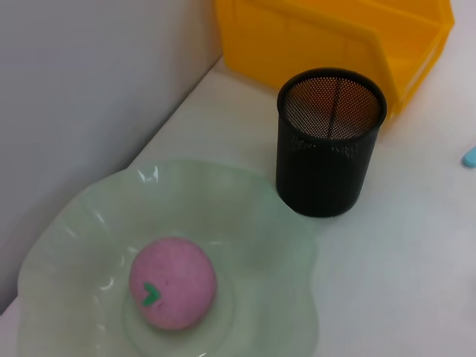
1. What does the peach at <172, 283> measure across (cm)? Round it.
Something like 6 centimeters.
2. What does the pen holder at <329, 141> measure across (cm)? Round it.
Something like 8 centimeters.
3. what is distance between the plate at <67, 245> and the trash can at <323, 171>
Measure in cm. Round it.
Roughly 21 centimeters in a straight line.
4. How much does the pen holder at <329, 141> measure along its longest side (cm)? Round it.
About 13 centimeters.
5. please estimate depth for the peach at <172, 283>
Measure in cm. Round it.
Its depth is about 32 centimeters.
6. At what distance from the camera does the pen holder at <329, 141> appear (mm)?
That's 329 millimeters.
